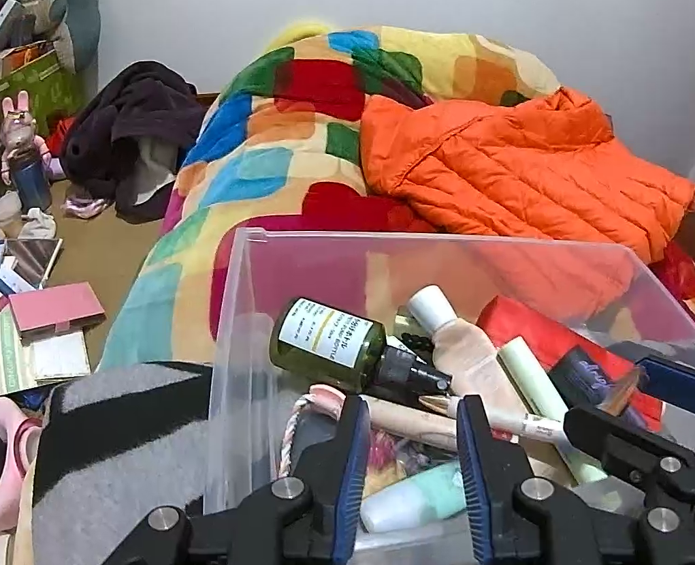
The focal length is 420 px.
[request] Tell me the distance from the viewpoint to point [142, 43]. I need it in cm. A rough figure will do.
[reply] 132 centimetres
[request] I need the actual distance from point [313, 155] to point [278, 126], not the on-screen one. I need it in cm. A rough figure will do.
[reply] 10 centimetres
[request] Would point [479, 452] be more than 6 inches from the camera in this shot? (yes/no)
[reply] no
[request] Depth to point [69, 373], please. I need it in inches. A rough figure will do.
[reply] 19 inches
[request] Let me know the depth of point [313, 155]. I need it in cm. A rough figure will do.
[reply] 59 centimetres
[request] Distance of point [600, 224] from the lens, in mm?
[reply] 434 millimetres
